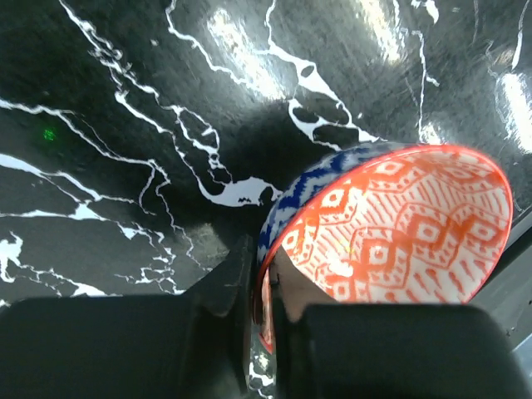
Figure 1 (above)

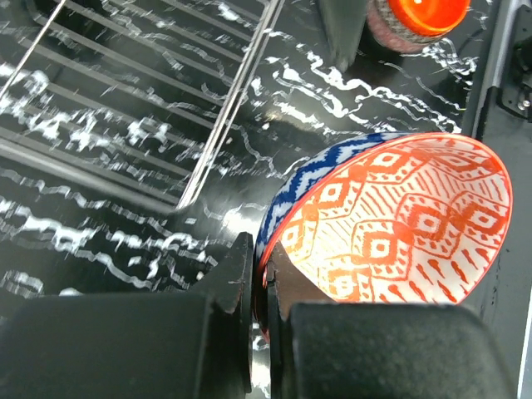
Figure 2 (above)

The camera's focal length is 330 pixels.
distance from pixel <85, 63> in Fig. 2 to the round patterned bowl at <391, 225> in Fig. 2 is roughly 36.2 centimetres
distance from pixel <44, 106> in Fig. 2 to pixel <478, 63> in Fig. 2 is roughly 59.1 centimetres
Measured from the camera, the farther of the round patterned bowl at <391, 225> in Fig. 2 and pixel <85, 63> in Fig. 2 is pixel <85, 63> in Fig. 2.
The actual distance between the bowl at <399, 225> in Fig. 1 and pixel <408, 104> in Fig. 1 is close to 6.5 centimetres.
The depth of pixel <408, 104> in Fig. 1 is 17.3 centimetres.
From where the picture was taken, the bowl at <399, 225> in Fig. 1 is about 17.1 centimetres away.
